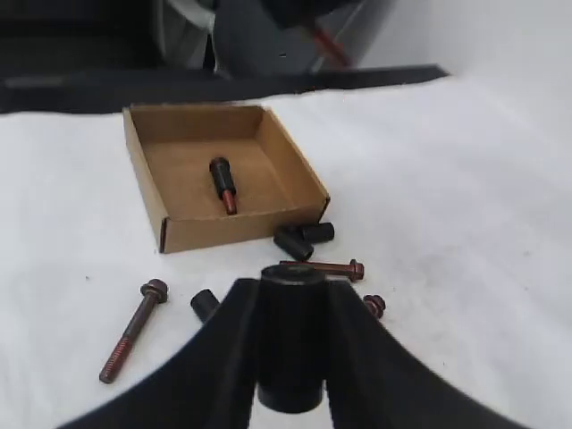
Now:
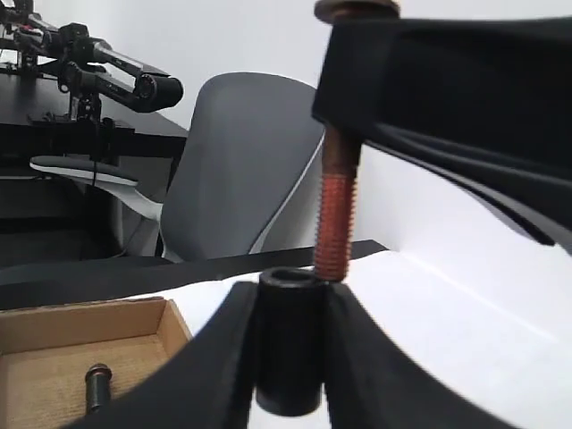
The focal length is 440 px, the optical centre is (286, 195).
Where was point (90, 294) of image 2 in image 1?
[191, 99]
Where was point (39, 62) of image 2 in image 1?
out of view
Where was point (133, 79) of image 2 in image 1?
out of view
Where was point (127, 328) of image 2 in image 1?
[233, 130]
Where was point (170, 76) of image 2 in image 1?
out of view
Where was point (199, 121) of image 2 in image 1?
out of view
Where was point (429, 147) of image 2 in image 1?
moved
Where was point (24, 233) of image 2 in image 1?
[69, 35]
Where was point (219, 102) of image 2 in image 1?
out of view
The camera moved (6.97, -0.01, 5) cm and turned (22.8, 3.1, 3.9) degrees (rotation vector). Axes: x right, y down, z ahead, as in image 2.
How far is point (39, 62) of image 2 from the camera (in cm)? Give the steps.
Match in image 1: out of view, so can't triangulate
Estimated depth ≈ 186.9 cm
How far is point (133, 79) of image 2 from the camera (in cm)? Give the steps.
Match in image 1: out of view, so can't triangulate
Estimated depth ≈ 108.4 cm
